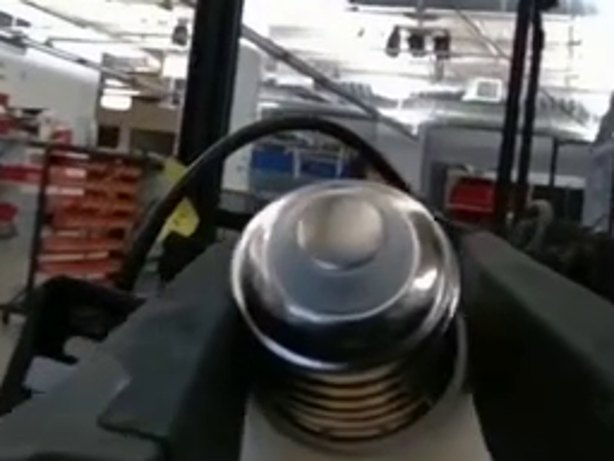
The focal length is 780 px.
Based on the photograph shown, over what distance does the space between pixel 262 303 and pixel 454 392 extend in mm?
29

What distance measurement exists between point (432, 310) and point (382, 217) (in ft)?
0.041

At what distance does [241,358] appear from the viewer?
9.7cm

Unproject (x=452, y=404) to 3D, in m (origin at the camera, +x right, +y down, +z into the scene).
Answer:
(0.019, 0.022, 0.103)

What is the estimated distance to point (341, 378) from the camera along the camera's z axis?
91mm

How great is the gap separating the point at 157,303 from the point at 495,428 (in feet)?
0.140

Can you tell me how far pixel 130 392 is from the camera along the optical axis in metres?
0.066

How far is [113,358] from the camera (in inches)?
2.84

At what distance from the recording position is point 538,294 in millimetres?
88

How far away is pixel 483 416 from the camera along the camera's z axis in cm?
9.9

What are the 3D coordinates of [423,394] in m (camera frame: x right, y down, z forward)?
(0.014, 0.020, 0.098)

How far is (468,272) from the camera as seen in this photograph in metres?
0.100

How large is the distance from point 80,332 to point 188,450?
17.0 centimetres

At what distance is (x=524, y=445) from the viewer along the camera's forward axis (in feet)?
0.286

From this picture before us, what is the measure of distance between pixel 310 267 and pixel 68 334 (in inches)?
6.28

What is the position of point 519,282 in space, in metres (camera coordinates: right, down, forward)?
(0.025, 0.006, 0.092)

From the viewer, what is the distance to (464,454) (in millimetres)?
107
